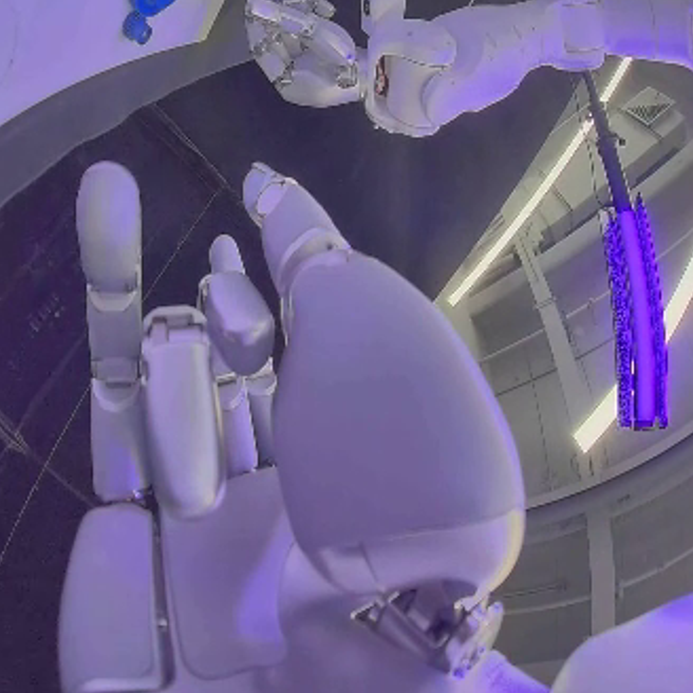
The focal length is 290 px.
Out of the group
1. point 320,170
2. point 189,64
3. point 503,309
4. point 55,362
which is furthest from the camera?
point 503,309

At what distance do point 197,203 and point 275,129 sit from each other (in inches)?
13.78

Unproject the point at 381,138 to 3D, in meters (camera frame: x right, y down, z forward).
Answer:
(0.147, -0.617, 0.945)

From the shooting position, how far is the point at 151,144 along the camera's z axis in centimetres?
60.7

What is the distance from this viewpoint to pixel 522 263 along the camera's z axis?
2.543 metres

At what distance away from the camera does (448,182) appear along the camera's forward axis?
110.4 cm

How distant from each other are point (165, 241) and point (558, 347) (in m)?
2.520

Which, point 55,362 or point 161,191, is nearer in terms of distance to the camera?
point 55,362

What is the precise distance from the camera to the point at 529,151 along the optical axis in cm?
109.7

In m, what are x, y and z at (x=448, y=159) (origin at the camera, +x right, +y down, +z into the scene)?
(0.448, -0.608, 1.050)

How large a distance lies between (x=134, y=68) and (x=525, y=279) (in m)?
3.150

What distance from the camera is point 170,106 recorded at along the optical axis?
66.2 cm

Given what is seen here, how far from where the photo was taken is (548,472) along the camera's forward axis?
203.7 centimetres

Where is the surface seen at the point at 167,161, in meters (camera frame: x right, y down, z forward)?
(-0.524, -0.431, 0.653)

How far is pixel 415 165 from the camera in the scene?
3.405 feet

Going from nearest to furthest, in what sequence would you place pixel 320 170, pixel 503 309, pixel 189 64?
pixel 189 64
pixel 320 170
pixel 503 309

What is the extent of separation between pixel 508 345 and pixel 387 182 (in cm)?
225.0

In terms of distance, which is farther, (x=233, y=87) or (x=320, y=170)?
(x=320, y=170)

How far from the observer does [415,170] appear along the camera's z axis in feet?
3.435

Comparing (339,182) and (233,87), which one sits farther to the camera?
(339,182)

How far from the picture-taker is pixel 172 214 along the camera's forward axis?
66.3 centimetres

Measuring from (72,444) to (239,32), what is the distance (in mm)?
769

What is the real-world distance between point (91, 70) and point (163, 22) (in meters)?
0.090
